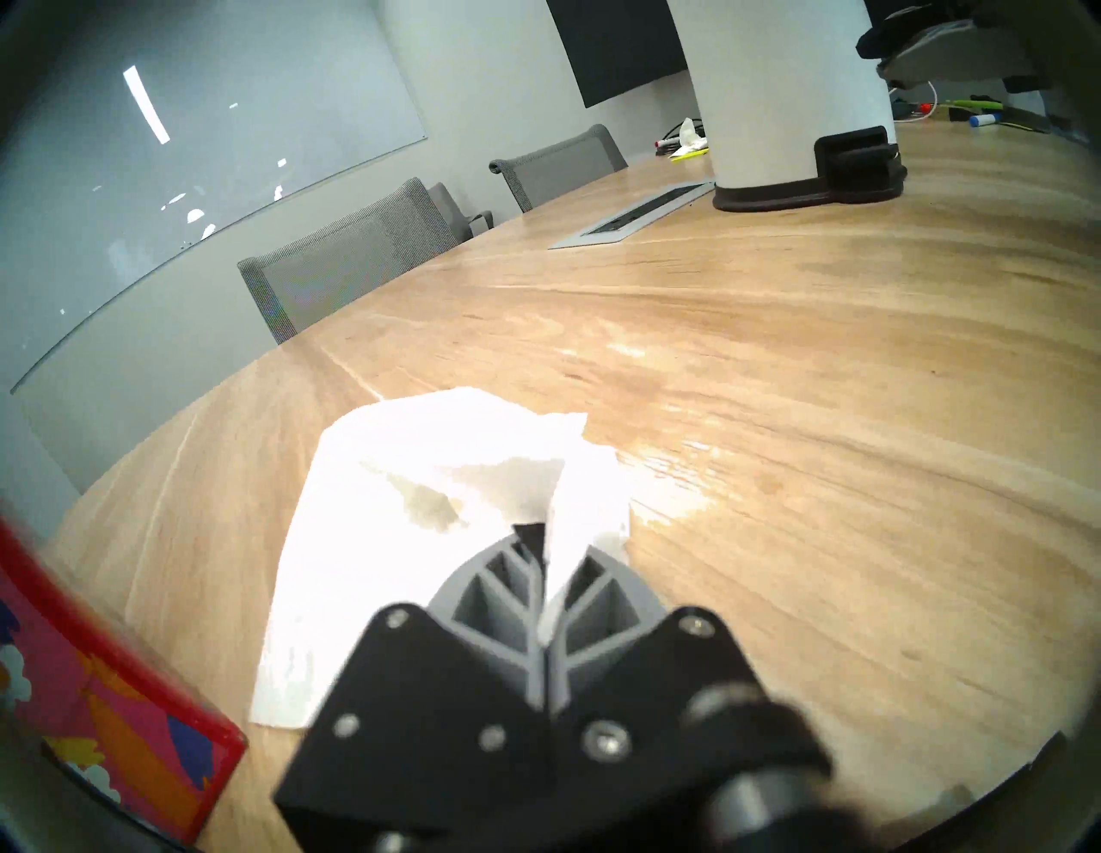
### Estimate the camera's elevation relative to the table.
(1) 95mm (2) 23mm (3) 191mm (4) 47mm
1

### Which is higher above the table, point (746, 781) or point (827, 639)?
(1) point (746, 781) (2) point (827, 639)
1

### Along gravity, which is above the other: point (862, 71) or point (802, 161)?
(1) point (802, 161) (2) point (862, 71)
2

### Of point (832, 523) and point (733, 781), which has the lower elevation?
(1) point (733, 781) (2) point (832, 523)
2

